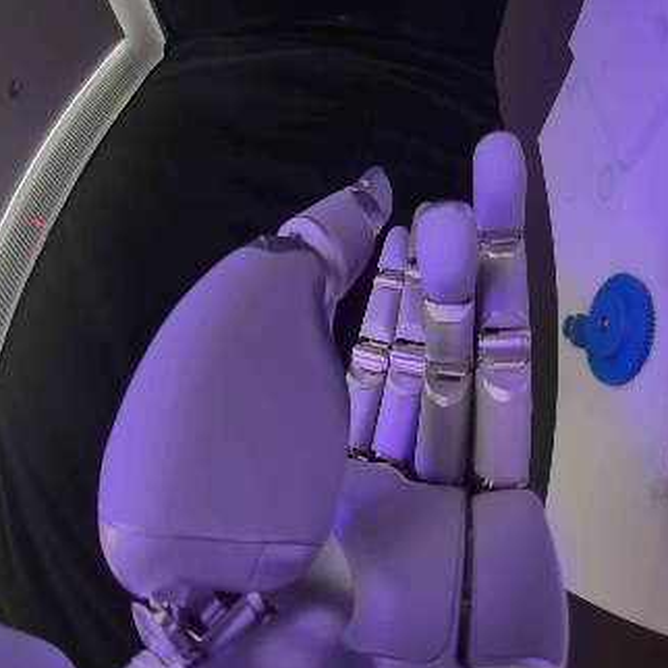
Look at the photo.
The spot at (289, 125) is how far from the camera? Roughly is fine. Tell me briefly.
798 millimetres.
What's the camera depth reading for the spot at (312, 86)? Roughly is fine. Tell me briefly.
About 830 millimetres.
Find the distance between the spot at (281, 177) and the camera. Roughly is fine. Tell me briefly.
Close to 757 millimetres.
Identify whichever of the spot at (565, 347) and the spot at (388, 7) lies farther from the camera. Answer in a sentence.
The spot at (388, 7), it's more distant.
Which is further off, the spot at (100, 223) or the spot at (117, 388)? Answer in a sentence.
I'd go with the spot at (100, 223).
Next, the distance between the spot at (565, 347) and the spot at (289, 125). Roughly is fine. Tell me briefly.
Straight line: 871 millimetres.
What's the length of the vector from the spot at (117, 388) to the spot at (281, 177)? Roughly is fine. Tell me briefly.
Roughly 694 millimetres in a straight line.
